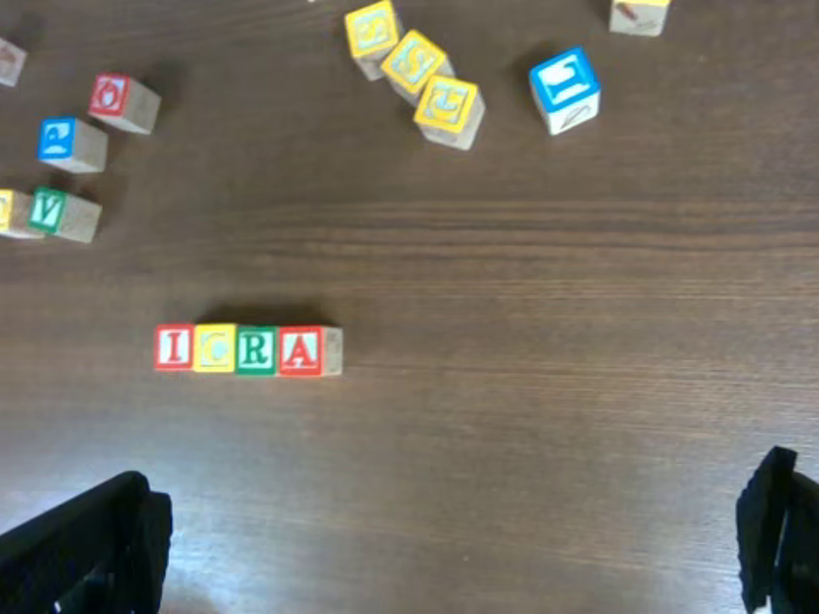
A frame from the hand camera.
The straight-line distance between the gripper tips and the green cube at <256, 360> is 270 millimetres.
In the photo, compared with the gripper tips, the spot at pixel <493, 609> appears lower.
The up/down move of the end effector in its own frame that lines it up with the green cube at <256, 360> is 103 millimetres down.
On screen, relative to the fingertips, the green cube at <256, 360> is higher.
